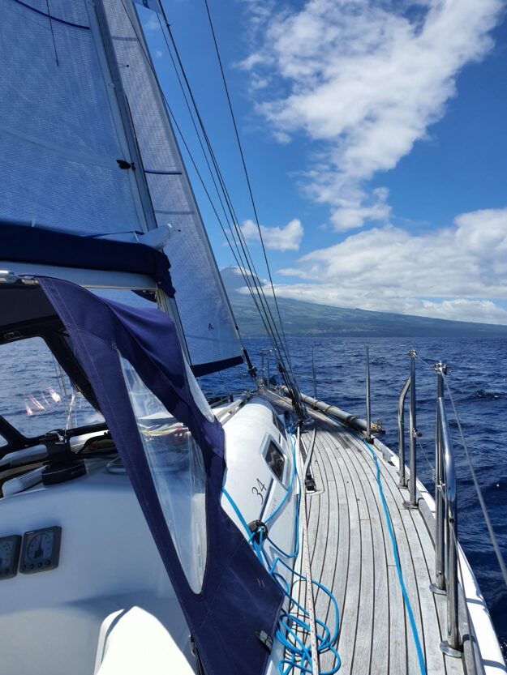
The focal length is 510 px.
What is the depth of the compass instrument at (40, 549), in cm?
149.0
